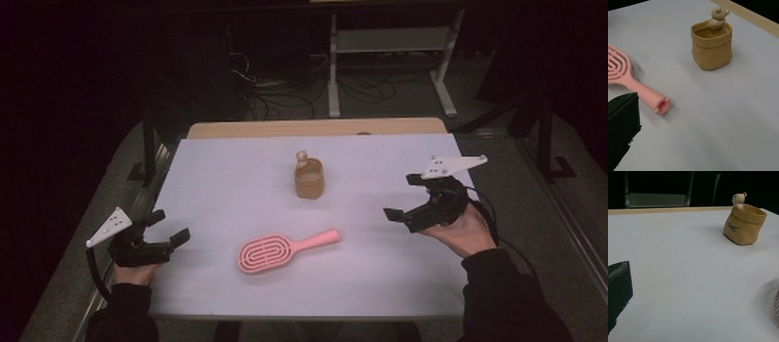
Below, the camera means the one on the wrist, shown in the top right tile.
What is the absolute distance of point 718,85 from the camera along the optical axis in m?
0.29

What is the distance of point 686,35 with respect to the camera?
40.8 centimetres

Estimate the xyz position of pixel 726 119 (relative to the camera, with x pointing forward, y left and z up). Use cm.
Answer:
(24.9, -5.4, -5.5)

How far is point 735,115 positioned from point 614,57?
10.15 inches

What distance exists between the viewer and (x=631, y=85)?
0.27 m

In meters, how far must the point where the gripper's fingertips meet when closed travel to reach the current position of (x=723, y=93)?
0.17

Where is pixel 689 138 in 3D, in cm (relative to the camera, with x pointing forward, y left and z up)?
(23.2, 0.6, -8.0)

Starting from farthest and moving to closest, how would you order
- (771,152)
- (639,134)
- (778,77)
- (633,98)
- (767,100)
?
(778,77) → (767,100) → (639,134) → (771,152) → (633,98)

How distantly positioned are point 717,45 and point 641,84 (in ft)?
0.49

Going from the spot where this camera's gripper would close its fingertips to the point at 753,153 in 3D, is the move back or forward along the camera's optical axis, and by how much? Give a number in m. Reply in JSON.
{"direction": "forward", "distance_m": 0.102}

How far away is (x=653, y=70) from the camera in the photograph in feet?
1.08

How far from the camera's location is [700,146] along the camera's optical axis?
0.736 feet

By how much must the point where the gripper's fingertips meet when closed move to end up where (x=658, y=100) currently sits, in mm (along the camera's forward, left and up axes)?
(122, 64, -16)

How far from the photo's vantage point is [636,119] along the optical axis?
85 millimetres

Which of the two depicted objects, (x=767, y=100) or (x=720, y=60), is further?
(x=720, y=60)

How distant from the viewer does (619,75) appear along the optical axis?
287 millimetres

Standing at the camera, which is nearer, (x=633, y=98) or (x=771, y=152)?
(x=633, y=98)

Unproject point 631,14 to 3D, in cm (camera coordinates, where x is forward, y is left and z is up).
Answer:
(49.3, 19.6, 22.4)

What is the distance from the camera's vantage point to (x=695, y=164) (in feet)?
0.69

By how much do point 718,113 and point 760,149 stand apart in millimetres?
80

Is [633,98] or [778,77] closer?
[633,98]

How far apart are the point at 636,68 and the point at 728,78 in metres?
0.20

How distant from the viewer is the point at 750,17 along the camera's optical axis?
503 mm

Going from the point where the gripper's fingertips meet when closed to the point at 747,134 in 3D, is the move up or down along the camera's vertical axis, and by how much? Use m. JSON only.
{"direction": "down", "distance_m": 0.068}

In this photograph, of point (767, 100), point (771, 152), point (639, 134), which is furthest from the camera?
point (767, 100)

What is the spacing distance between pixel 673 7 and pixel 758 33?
11.54 inches

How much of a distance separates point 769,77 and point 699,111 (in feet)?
0.52
